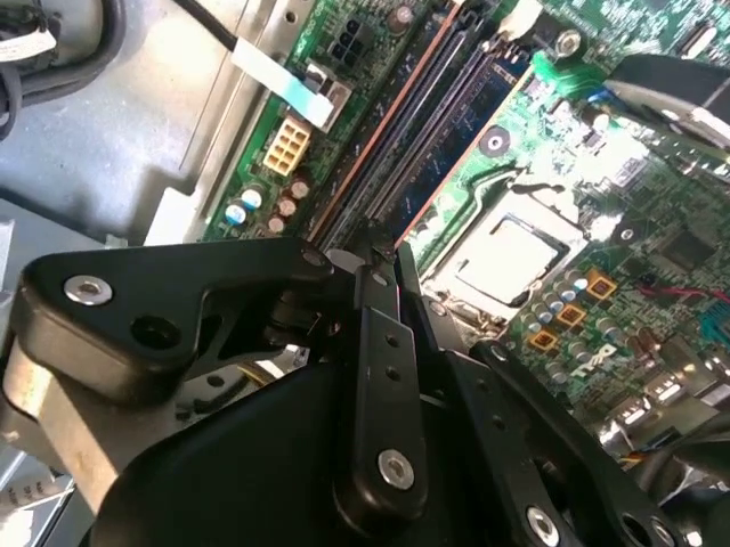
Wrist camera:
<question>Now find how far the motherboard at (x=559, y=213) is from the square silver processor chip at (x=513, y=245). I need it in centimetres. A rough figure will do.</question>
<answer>approximately 2 centimetres</answer>
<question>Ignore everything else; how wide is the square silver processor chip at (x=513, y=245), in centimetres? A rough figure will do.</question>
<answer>approximately 6 centimetres</answer>
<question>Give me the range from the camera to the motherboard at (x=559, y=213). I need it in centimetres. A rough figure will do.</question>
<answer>approximately 19 centimetres</answer>
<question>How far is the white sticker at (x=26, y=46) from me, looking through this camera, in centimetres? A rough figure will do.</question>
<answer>approximately 13 centimetres</answer>
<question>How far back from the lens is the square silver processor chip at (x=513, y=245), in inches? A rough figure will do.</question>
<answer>approximately 8 inches</answer>
